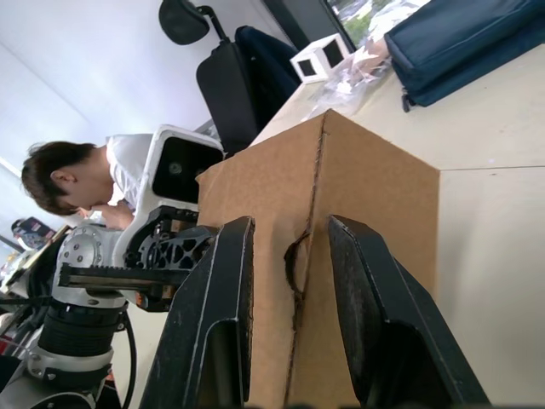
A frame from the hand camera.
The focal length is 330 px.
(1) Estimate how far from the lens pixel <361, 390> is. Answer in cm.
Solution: 6.8
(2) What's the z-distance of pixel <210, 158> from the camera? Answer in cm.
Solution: 23.0
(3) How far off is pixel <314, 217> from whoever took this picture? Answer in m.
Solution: 0.103
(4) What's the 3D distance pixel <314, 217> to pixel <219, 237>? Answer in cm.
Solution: 3.5
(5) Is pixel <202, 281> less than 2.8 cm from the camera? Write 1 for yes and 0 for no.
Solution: 0
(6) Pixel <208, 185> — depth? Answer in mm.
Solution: 190
